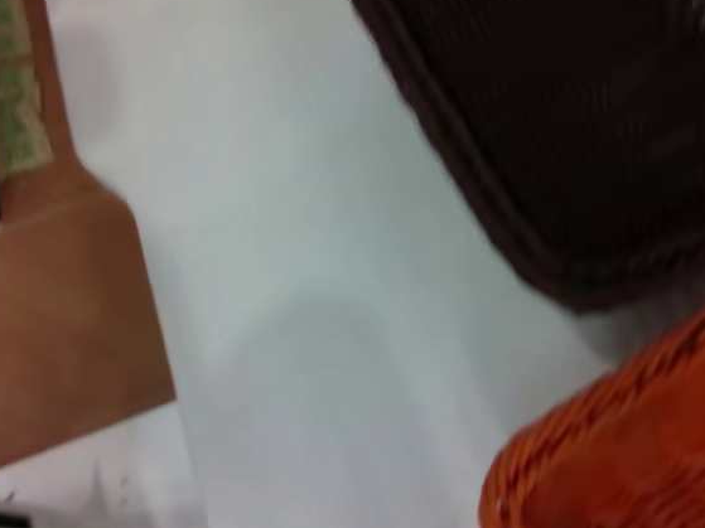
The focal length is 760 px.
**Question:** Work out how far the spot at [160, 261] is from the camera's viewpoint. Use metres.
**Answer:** 0.40 metres

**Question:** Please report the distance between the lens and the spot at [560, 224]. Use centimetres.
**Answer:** 35 centimetres

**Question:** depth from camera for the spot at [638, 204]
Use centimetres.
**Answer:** 35 centimetres

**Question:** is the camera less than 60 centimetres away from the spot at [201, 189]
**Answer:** yes

